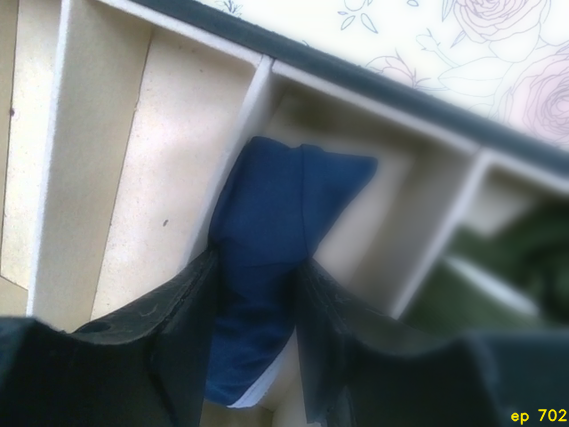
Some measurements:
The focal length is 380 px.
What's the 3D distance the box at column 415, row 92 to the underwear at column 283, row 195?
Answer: About 5.2 cm, straight-line.
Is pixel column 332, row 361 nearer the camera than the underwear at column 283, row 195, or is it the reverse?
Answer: Pixel column 332, row 361 is nearer.
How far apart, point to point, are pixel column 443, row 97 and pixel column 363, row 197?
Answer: Around 4.5 cm, point to point.
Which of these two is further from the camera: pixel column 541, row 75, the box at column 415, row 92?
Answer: Pixel column 541, row 75 is further.
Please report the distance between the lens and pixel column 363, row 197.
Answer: 15.1 cm.
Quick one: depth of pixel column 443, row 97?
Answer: That's 13.6 cm.
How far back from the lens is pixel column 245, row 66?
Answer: 14.3 cm or so.
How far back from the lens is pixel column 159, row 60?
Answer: I'd say 14.7 cm.
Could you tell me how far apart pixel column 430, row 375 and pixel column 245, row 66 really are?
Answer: I'd say 12.9 cm.
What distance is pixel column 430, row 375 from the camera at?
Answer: I'd say 4.0 cm.
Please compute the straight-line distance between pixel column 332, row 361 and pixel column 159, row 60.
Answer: ~12.9 cm
